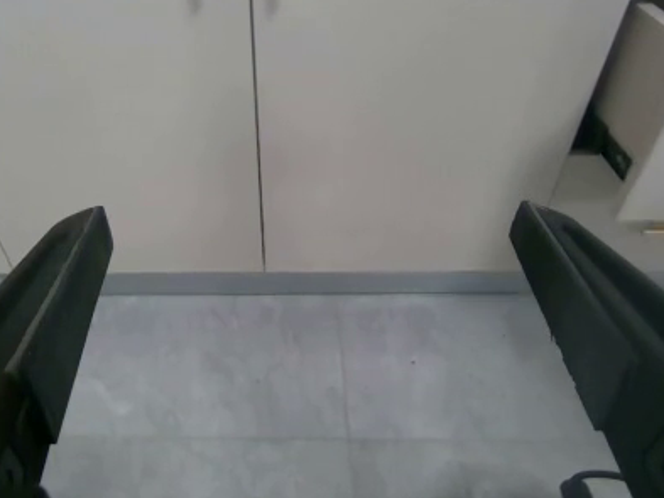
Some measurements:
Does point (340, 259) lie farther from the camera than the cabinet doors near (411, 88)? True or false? true
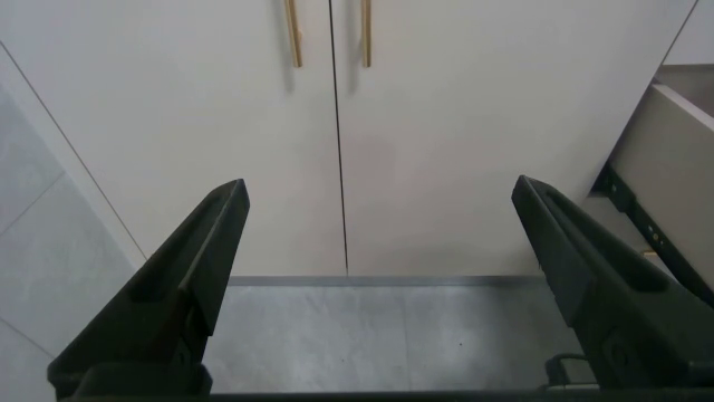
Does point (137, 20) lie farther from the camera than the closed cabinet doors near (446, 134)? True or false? false
